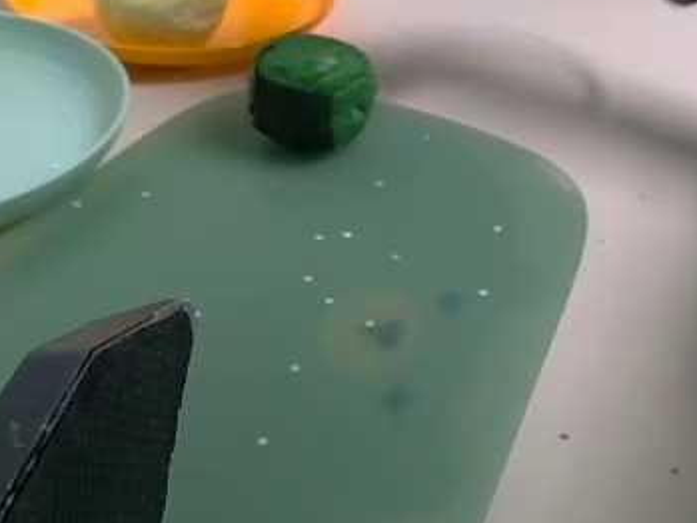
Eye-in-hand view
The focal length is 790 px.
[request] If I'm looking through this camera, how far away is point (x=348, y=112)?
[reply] 13.9 inches
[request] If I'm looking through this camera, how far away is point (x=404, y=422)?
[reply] 10.0 inches
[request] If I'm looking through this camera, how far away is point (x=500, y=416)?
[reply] 10.2 inches
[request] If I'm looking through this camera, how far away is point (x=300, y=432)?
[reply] 9.7 inches
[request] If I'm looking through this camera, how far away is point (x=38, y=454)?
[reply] 2.5 inches
